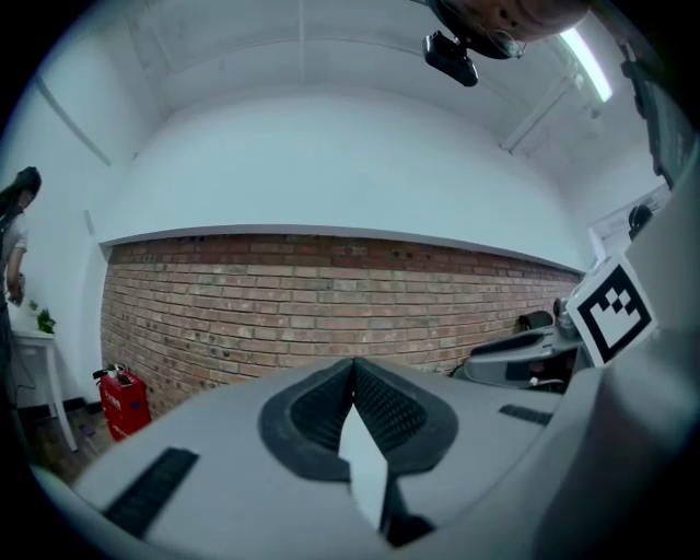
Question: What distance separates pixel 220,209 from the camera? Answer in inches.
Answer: 24.3

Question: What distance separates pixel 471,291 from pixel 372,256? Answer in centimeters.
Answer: 62.9

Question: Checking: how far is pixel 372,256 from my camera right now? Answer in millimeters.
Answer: 805

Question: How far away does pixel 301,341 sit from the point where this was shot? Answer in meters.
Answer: 0.678

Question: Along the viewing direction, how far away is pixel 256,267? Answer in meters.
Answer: 0.725

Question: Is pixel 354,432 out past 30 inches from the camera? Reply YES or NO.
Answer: NO.

